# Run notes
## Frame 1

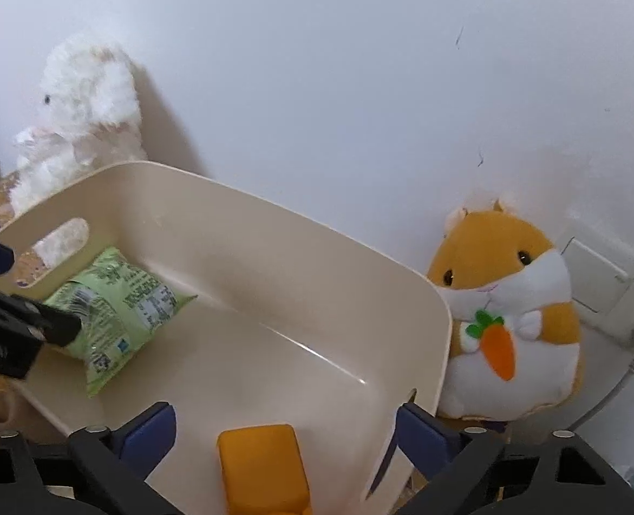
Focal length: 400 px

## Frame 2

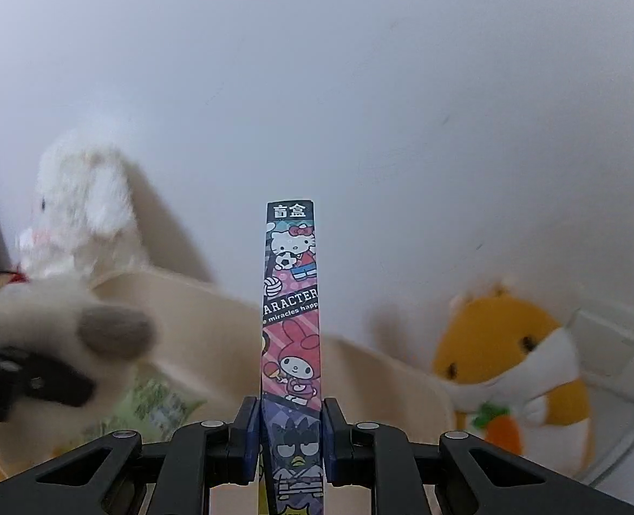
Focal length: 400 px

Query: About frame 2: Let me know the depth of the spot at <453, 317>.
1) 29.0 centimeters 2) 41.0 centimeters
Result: 1) 29.0 centimeters
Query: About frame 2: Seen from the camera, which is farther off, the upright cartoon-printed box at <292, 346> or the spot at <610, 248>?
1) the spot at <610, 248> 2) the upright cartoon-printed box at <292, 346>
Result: 1) the spot at <610, 248>
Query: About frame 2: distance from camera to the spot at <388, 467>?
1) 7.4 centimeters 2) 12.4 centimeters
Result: 1) 7.4 centimeters
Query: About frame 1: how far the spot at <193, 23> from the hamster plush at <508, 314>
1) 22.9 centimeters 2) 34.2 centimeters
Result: 2) 34.2 centimeters
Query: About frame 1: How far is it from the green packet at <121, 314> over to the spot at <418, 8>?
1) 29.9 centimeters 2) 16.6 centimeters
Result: 1) 29.9 centimeters
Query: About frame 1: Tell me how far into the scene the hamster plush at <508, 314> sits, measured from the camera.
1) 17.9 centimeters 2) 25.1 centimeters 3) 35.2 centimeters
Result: 2) 25.1 centimeters
